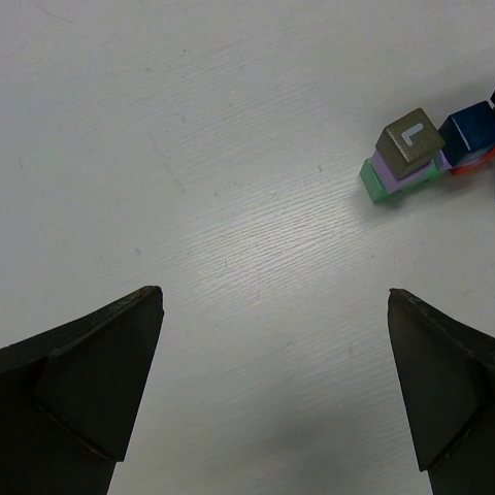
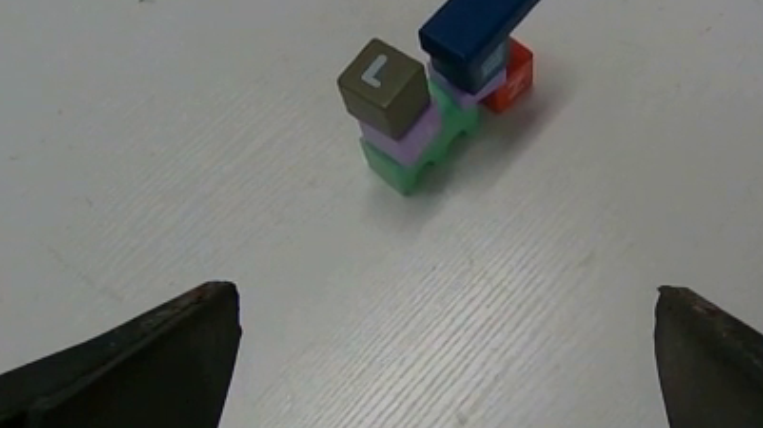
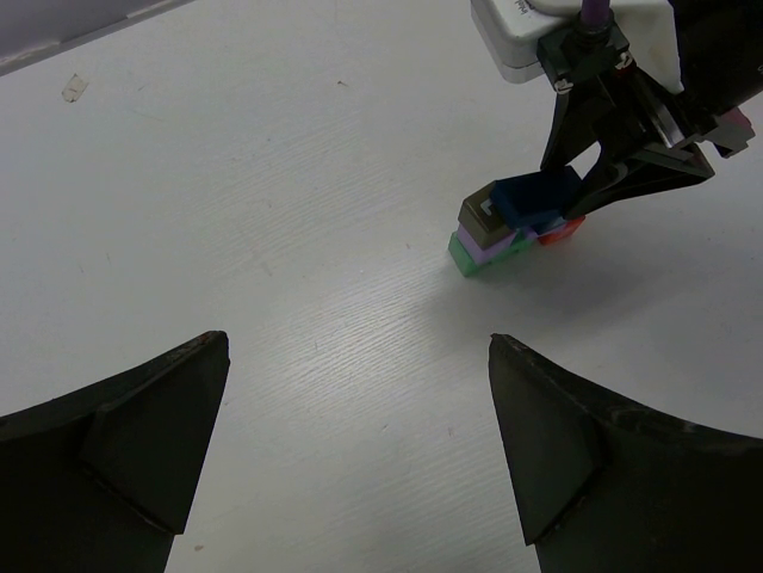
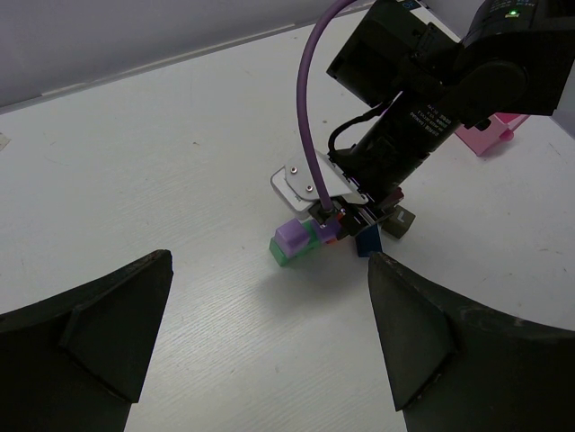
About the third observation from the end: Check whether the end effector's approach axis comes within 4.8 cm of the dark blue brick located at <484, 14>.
Nope.
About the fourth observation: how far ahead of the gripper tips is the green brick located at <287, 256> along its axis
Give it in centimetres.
About 14.8 cm.
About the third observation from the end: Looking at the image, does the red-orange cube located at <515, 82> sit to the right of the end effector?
Yep.
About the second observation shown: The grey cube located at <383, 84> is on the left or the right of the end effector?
Left, I think.
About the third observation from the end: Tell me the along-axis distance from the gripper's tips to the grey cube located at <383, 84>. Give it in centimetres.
Approx. 17.4 cm.
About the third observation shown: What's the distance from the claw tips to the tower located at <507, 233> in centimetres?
I'd put it at 20.3 cm.
